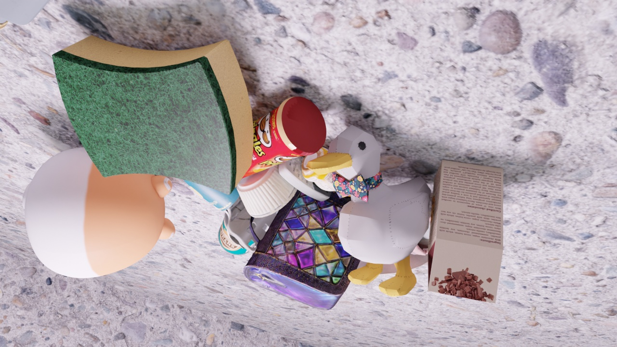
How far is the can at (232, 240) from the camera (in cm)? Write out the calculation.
Endpoints: (217, 239), (260, 239)
True size ≈ 10.1 cm
Apparent size = 260 − 217 = 43 px
Focal length ≈ 440 px
Distance from the camera = focal length × true size ÷ apparent size = 440 × 10.1 ÷ 43 = 103.3 cm
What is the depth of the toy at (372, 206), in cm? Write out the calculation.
Endpoints: (342, 131), (411, 289)
True size ≈ 27.5 cm
Apparent size = √((411 − 342)² + (289 − 131)²) = 172 px
Distance from the camera = focal length × true size ÷ apparent size = 440 × 27.5 ÷ 172 = 70.3 cm
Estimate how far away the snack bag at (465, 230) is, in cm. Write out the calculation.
Endpoints: (472, 163), (462, 297)
True size ≈ 20.7 cm
Apparent size = √((472 − 462)² + (297 − 163)²) = 134 px
Distance from the camera = focal length × true size ÷ apparent size = 440 × 20.7 ÷ 134 = 68.0 cm
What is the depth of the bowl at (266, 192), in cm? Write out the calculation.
Endpoints: (246, 210), (296, 189)
True size ≈ 9.9 cm
Apparent size = √((296 − 246)² + (210 − 189)²) = 54 px
Distance from the camera = focal length × true size ÷ apparent size = 440 × 9.9 ÷ 54 = 80.7 cm
